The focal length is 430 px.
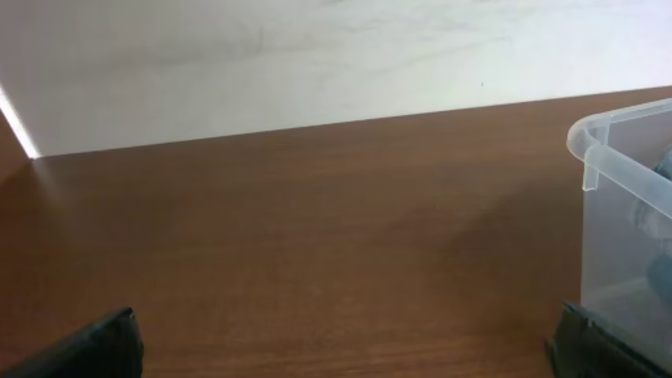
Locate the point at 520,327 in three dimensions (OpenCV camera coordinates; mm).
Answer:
(126, 94, 286)

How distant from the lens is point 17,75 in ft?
2.07

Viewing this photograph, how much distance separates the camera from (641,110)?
266 millimetres

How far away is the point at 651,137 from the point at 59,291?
19.67 inches

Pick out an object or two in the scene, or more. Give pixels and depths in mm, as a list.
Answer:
- container (663, 221): 181 mm

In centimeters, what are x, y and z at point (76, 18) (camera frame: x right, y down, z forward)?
(-35.3, -23.2, 58.0)

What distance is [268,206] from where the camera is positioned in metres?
0.47

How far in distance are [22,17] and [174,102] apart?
223 millimetres

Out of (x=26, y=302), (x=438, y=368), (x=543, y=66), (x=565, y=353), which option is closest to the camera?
(x=565, y=353)

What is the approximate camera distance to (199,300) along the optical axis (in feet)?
1.18

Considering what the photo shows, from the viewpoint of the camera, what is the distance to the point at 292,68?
59.4 centimetres

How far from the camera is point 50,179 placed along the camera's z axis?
2.038 ft

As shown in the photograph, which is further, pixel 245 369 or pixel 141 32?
pixel 141 32

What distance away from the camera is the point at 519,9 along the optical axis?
53.2cm

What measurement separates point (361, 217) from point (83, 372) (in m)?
0.35

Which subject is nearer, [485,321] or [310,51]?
[485,321]

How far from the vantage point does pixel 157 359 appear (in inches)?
12.35

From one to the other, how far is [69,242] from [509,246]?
1.472ft
